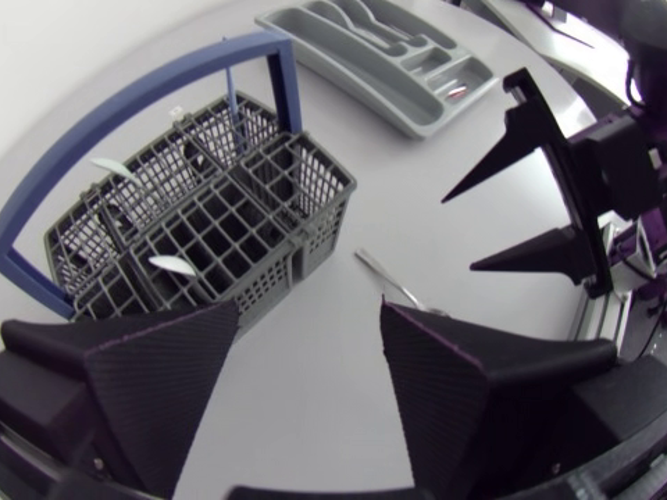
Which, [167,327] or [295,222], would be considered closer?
[167,327]

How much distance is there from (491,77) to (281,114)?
0.458m

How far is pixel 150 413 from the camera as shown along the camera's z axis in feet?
0.184

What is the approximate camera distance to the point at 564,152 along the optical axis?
14.9 cm

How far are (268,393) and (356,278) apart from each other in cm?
14.2

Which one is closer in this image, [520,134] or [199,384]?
[199,384]

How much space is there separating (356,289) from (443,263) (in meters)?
0.104

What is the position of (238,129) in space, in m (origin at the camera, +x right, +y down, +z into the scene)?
(-0.077, -0.096, 0.232)

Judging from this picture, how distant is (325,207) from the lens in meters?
0.207

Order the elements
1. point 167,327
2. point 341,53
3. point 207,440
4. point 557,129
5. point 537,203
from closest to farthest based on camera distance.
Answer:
point 167,327 → point 557,129 → point 207,440 → point 537,203 → point 341,53

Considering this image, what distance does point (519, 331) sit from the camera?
310 mm

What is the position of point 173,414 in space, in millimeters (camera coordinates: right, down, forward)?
(-41, 43, 66)

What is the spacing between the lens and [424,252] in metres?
0.337

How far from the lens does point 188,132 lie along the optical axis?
23.4cm

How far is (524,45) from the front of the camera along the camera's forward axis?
2.026ft

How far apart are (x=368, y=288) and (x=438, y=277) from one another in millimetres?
79

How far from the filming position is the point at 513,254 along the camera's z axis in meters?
0.189

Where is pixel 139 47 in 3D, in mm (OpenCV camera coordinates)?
(-399, -407, 455)

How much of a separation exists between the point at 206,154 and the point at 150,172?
0.047 m

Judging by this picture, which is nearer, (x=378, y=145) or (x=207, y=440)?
(x=207, y=440)

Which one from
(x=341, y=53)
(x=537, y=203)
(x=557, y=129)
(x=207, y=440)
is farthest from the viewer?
(x=341, y=53)

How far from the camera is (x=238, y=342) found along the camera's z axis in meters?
0.280

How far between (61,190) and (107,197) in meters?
0.254
